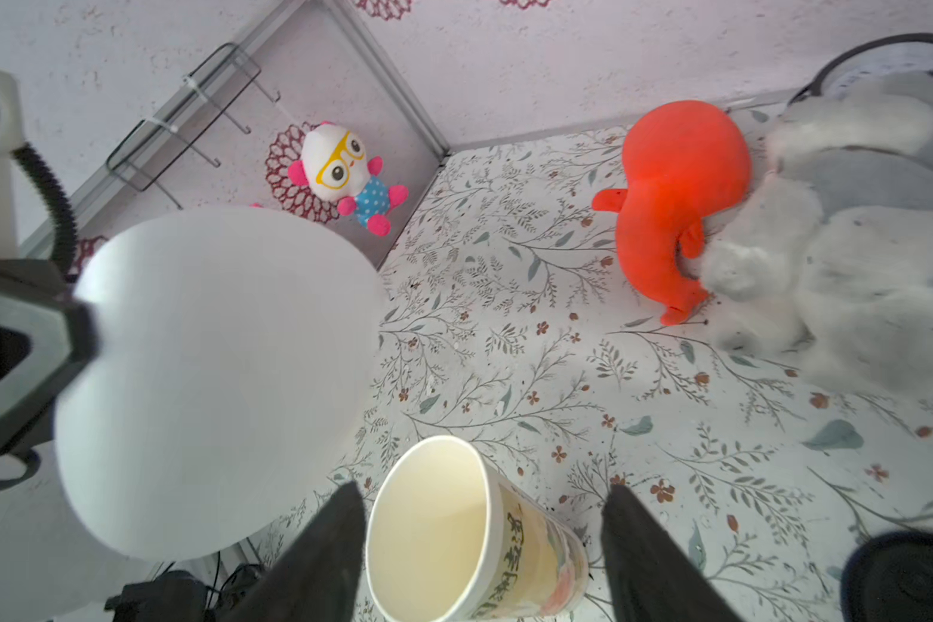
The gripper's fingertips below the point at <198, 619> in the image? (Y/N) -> N
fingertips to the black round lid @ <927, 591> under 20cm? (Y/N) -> N
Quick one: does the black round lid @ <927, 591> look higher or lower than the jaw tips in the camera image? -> lower
